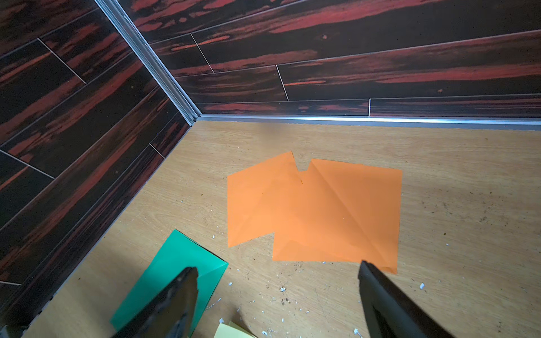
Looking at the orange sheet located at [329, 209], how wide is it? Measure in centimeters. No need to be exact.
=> Roughly 21 centimeters
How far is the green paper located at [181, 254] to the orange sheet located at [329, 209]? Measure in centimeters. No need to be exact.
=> Roughly 34 centimeters
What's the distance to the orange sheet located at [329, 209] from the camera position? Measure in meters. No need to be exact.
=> Roughly 0.38 meters
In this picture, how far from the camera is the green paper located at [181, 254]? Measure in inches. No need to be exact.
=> Roughly 17 inches
